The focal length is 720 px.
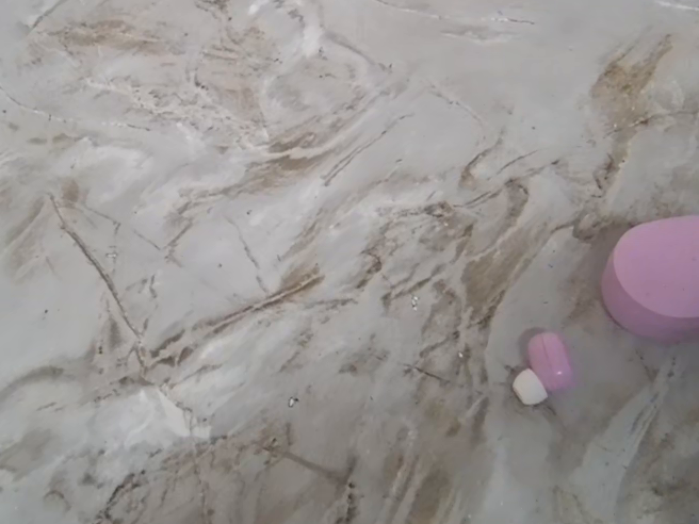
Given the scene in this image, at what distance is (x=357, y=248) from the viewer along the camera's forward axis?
0.314m

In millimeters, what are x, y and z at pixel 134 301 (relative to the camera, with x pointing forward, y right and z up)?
(302, -95, -17)

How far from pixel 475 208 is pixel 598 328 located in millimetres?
70

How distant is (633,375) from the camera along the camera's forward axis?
0.284 m

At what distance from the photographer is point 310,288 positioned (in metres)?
0.305

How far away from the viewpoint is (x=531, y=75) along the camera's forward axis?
0.364 meters

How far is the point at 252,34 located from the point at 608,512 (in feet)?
0.896

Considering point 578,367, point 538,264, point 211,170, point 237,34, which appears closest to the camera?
point 578,367

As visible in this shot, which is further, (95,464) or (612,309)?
(612,309)

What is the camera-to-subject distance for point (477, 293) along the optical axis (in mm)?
303

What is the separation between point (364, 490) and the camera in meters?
0.262

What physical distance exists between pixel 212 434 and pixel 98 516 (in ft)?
0.165

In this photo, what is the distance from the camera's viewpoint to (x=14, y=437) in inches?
10.72

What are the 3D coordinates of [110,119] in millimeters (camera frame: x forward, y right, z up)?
(356, -124, 68)

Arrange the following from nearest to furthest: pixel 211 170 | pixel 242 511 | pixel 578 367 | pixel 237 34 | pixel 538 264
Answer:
pixel 242 511 → pixel 578 367 → pixel 538 264 → pixel 211 170 → pixel 237 34

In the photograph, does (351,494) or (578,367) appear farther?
(578,367)

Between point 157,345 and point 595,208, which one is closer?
point 157,345

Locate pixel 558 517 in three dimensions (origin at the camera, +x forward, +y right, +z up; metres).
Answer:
(0.257, 0.071, -0.083)

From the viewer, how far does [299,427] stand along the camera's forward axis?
0.274m

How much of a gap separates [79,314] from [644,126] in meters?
0.267

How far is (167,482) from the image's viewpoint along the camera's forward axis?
0.863 ft

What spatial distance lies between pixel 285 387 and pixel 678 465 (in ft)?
0.470

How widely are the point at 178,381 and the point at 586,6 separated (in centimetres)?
27.4
